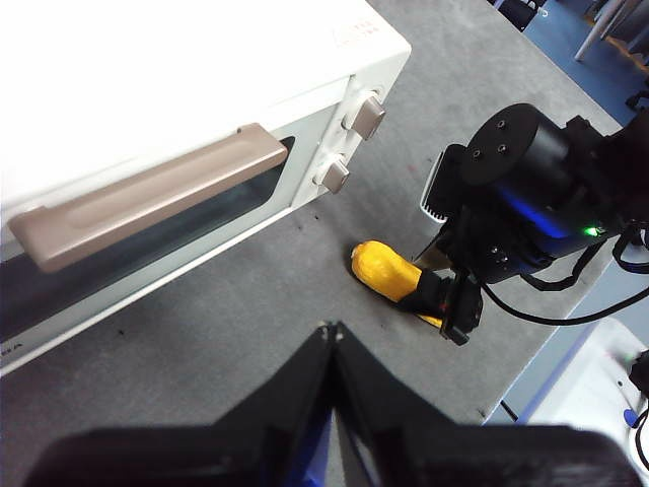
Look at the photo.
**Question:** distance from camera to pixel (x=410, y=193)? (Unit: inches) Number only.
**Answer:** 22

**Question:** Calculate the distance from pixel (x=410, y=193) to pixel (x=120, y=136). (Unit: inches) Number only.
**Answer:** 15

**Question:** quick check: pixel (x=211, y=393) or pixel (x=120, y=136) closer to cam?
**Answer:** pixel (x=120, y=136)

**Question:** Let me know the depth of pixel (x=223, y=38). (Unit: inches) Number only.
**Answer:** 11

